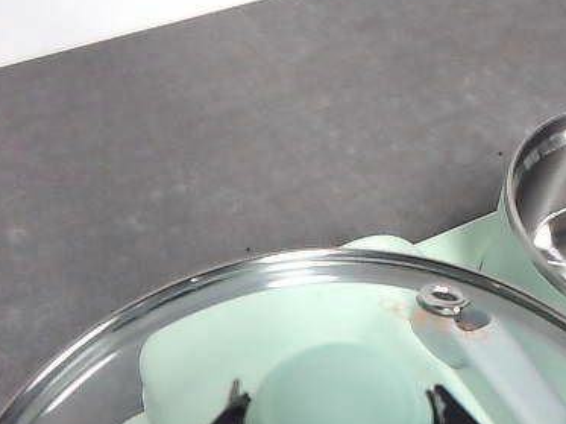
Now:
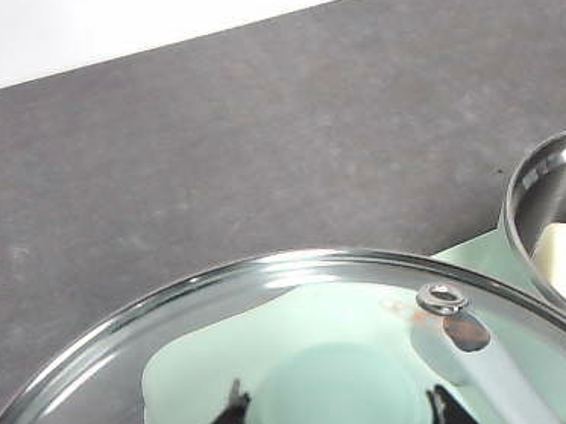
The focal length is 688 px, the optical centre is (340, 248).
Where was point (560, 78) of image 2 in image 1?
[561, 59]
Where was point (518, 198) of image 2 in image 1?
[518, 179]
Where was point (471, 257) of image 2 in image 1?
[471, 241]
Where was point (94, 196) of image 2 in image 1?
[92, 177]
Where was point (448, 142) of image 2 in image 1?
[448, 124]
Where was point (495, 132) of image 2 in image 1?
[495, 114]
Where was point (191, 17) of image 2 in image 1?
out of view
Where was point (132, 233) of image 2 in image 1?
[130, 214]
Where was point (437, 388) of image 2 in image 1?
on the gripper
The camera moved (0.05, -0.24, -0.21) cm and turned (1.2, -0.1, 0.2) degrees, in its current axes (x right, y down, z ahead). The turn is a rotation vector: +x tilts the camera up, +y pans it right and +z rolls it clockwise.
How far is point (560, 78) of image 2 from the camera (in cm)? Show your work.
In image 1: (561, 59)
Lens distortion: small
Without the rotation = (561, 59) rotated by (-1.2, 0.1, -0.2) degrees = (560, 74)
Parallax in y = 74 - 78 = -4 px, too small to triangulate
Depth ~ 65.1 cm
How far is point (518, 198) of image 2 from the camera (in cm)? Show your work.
In image 1: (518, 179)
Lens distortion: small
Without the rotation = (518, 179) rotated by (-1.2, 0.1, -0.2) degrees = (519, 193)
Parallax in y = 193 - 198 = -5 px, too small to triangulate
Depth ~ 35.8 cm
